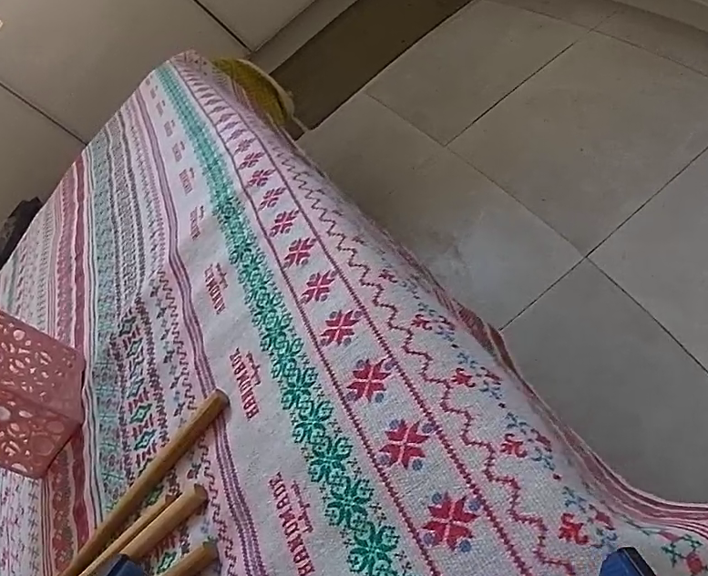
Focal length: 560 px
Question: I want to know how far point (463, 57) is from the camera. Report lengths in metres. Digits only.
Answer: 0.857

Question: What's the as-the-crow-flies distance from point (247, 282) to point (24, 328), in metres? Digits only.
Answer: 0.183

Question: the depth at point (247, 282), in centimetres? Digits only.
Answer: 26.7

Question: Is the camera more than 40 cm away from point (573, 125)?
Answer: yes

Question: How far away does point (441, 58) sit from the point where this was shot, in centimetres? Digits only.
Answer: 89.4

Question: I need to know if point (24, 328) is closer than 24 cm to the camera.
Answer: no

